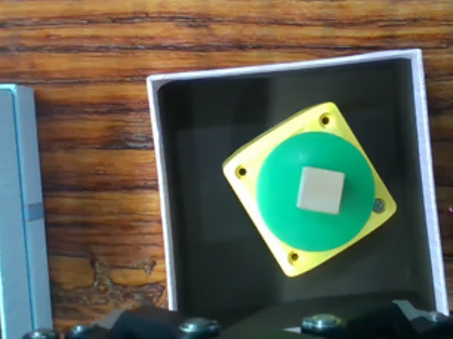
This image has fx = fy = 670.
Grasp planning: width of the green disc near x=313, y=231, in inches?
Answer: 2.2 in
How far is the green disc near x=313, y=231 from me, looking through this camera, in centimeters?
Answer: 31.6 cm
